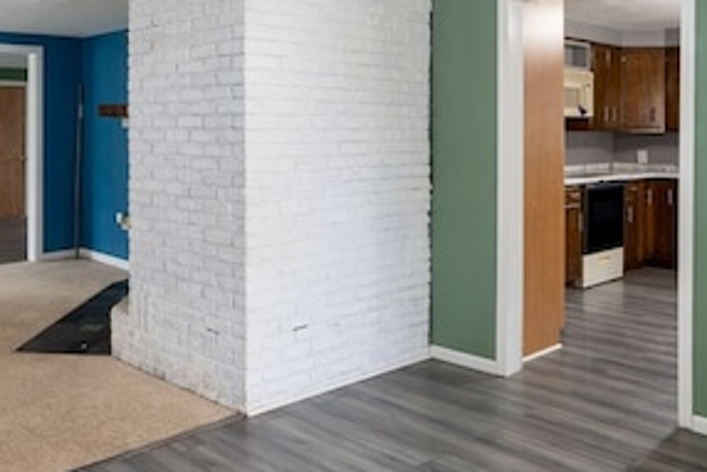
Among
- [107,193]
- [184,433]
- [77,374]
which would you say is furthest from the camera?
[107,193]

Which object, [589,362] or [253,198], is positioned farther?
[589,362]

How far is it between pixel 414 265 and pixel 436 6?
1.55m

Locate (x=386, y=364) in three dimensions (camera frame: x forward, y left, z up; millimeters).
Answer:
(4341, -155, -703)

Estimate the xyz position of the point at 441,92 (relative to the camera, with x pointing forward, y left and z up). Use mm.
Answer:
(4399, -501, 869)

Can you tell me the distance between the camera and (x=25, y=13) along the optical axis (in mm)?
5634

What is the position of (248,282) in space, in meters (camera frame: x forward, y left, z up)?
(3.50, 0.52, -0.22)

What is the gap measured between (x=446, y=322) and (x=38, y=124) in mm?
4765

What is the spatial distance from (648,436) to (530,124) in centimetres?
169

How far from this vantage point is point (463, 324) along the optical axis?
4.48 m

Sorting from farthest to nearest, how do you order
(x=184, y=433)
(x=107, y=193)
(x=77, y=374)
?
1. (x=107, y=193)
2. (x=77, y=374)
3. (x=184, y=433)

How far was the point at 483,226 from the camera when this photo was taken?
4.31 meters

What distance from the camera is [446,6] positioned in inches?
170

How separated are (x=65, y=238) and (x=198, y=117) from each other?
448cm

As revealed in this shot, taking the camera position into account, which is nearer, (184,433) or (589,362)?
(184,433)

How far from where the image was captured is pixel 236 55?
338 centimetres

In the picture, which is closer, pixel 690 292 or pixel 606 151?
pixel 690 292

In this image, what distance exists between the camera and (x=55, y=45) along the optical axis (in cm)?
705

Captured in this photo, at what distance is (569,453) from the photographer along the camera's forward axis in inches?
134

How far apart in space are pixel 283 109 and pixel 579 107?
172 inches

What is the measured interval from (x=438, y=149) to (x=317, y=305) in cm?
126

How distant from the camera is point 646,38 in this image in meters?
7.81

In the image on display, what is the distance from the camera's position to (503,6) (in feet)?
13.3
